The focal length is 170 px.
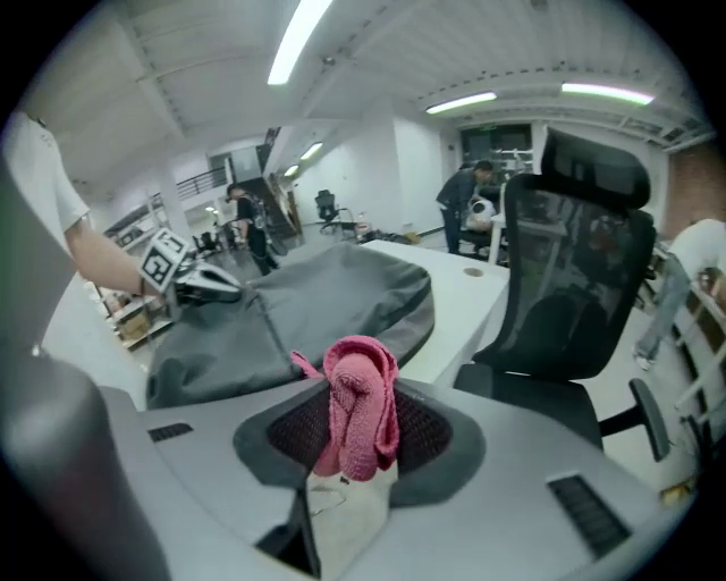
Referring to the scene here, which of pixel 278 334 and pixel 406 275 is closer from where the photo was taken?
pixel 278 334

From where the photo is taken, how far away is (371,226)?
12.025 feet

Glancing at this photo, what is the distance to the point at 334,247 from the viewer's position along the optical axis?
1.337 feet

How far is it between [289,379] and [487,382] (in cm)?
37.2

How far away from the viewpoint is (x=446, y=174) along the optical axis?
337.5cm

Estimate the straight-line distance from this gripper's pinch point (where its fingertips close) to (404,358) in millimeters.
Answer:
107

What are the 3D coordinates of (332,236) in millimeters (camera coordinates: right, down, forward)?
(-720, -1469, 4182)

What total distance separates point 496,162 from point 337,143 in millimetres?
3957

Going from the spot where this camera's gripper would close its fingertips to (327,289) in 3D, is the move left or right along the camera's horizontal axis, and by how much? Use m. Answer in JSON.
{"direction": "left", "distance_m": 0.055}

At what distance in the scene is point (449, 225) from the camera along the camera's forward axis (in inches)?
80.03

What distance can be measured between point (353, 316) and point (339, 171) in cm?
487.0

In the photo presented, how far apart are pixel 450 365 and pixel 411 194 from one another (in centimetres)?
357.0

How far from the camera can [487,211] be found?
1.644 m

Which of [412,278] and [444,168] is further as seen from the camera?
[444,168]

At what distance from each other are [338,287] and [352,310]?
7.5 centimetres

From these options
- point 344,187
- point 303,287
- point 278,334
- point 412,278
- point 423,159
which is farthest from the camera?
point 344,187

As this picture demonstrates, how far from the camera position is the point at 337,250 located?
39.9cm

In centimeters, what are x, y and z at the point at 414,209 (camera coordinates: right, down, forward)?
(107.8, -173.1, 318.7)

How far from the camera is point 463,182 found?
172.0cm

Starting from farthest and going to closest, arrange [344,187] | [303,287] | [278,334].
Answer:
[344,187]
[303,287]
[278,334]

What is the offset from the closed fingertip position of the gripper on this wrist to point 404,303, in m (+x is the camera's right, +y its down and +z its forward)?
(0.068, -0.040, 0.131)

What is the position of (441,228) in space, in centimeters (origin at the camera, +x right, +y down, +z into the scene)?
(201.6, -165.6, 391.6)

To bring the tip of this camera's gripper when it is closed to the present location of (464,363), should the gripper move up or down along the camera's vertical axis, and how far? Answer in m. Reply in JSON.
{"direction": "down", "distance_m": 0.104}

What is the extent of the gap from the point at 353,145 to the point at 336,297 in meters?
4.389

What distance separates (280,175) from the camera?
4844mm

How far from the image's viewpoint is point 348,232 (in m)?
3.489

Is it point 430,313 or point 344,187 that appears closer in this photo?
point 430,313
